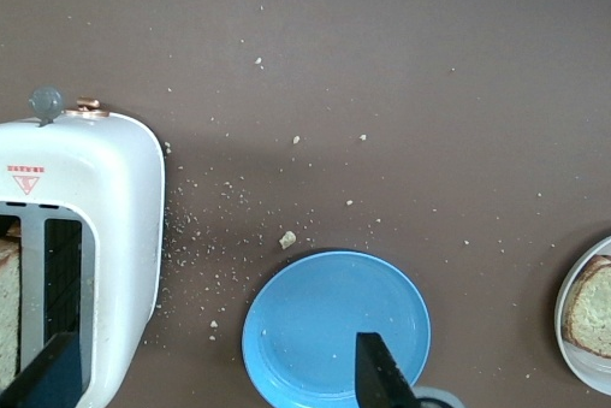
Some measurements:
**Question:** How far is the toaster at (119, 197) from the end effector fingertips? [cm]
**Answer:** 18.0 cm

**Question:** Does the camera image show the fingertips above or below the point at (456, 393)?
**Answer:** above

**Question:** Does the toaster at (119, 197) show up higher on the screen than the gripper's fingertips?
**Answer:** yes

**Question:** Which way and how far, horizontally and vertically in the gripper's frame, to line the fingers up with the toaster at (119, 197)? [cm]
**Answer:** left by 7.9 cm and up by 2.7 cm

